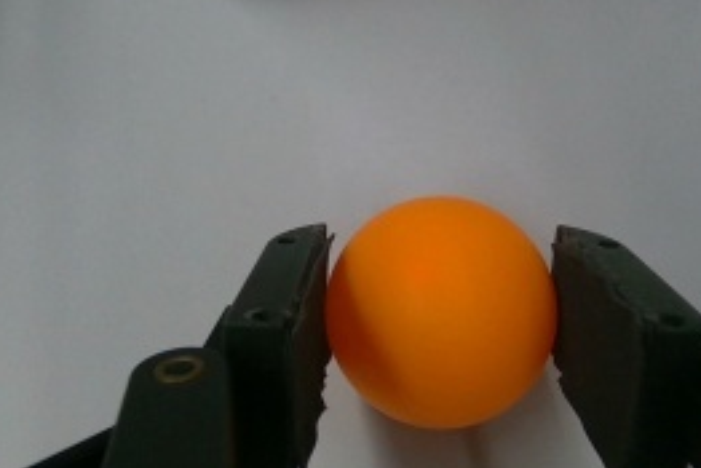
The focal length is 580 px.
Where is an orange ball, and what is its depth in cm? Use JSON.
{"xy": [440, 287], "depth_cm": 7.9}
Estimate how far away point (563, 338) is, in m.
0.089
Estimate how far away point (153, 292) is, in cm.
13.2
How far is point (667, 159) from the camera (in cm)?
13.2
